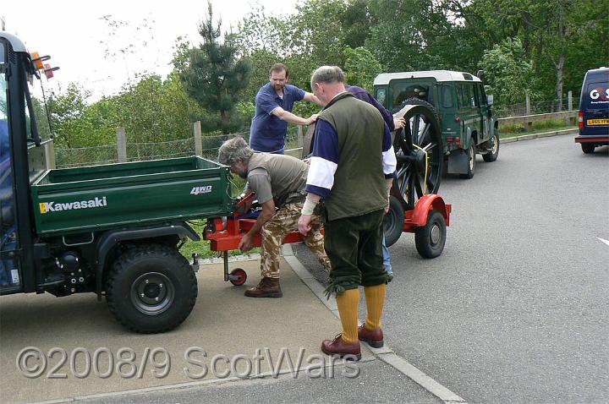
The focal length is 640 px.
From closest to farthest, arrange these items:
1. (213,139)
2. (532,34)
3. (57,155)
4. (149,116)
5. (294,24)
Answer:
(57,155) < (213,139) < (149,116) < (294,24) < (532,34)

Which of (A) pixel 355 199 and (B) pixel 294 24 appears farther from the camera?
(B) pixel 294 24

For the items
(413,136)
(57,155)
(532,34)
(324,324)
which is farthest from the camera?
(532,34)

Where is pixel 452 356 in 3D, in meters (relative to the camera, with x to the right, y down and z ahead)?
(1.11, 1.16, 4.80)

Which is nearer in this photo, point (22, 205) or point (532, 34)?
point (22, 205)

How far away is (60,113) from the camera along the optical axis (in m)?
15.8

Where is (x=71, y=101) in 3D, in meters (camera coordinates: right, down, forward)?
(-6.01, -2.61, 16.44)

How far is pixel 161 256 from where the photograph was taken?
5.27 metres

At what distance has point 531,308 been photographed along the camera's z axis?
232 inches

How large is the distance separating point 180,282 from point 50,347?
3.70 ft

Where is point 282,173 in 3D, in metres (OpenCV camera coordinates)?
(-0.21, -0.28, 6.20)

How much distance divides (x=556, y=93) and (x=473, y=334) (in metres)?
34.9

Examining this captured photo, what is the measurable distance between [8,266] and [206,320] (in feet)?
5.51

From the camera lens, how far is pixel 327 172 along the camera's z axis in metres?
4.46

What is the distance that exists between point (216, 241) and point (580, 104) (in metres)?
15.4

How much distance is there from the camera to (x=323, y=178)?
14.7 ft

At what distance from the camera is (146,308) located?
525 cm

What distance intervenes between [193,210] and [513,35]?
40492 millimetres

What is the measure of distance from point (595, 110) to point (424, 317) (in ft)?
47.3

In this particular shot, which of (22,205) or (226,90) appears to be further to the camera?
(226,90)

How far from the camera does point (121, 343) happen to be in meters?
5.11

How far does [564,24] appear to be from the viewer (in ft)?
116

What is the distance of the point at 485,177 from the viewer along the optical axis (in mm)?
14859
